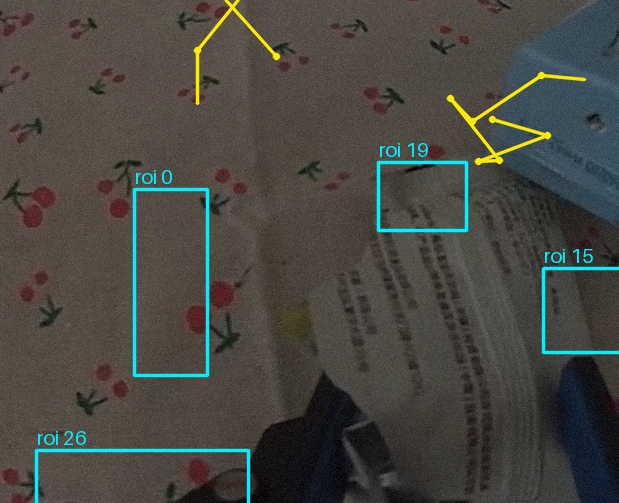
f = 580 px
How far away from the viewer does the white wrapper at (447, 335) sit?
~0.111 m
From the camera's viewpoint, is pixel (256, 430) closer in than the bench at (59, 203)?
yes
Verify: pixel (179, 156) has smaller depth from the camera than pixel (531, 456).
no
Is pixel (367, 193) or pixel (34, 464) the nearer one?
pixel (34, 464)
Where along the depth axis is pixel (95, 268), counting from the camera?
~0.143 m
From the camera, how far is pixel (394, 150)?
~0.161 m
